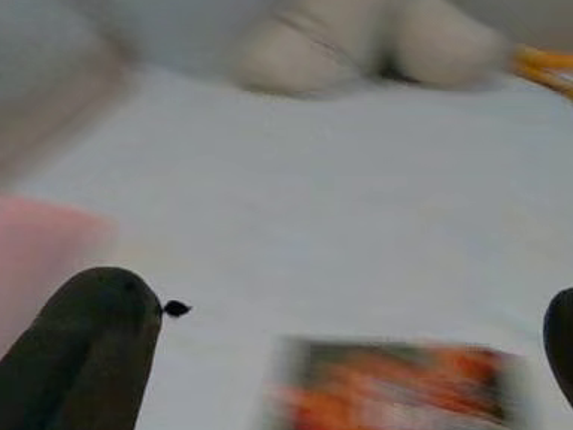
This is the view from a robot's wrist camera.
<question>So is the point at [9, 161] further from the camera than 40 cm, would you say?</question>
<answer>yes</answer>
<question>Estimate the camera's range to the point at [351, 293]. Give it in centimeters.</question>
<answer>approximately 49.4 cm</answer>
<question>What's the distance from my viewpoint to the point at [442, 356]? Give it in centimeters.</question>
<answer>approximately 39.8 cm</answer>
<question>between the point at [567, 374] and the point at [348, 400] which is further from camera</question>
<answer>the point at [348, 400]</answer>
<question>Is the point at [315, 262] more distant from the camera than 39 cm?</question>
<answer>yes</answer>
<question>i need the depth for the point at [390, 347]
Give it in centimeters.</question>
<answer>approximately 41.0 cm</answer>
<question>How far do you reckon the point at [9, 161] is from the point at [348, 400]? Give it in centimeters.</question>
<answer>approximately 59.8 cm</answer>
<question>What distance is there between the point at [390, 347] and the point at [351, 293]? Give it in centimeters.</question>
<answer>approximately 8.9 cm</answer>
